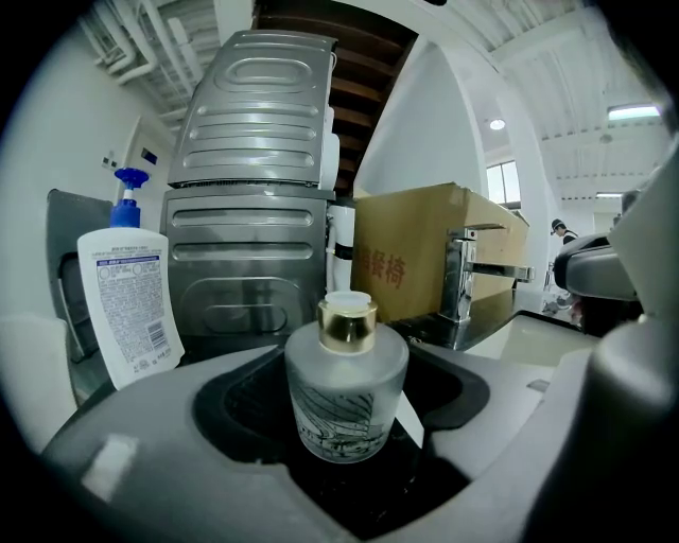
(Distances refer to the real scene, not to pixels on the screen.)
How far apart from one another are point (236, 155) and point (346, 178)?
1.84 m

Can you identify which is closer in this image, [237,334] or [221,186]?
[221,186]

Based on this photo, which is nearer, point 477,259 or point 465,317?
point 465,317

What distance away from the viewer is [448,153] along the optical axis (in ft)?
2.50

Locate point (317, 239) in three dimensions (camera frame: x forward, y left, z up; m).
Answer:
(0.458, 0.072, 0.086)

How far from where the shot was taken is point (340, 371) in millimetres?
72

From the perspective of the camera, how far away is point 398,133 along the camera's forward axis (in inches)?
46.11

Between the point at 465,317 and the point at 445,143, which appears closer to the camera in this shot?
the point at 465,317

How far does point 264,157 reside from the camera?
1.217ft

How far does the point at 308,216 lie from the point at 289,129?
11.08 inches

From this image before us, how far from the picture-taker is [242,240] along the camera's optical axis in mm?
389

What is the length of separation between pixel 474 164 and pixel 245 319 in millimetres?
1235

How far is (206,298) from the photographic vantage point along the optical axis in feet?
1.22

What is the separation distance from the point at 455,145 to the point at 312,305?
3.846 feet

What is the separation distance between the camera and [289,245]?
43.3cm

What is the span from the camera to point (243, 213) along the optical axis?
379mm

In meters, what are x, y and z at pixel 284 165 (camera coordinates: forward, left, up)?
(0.395, 0.163, 0.292)
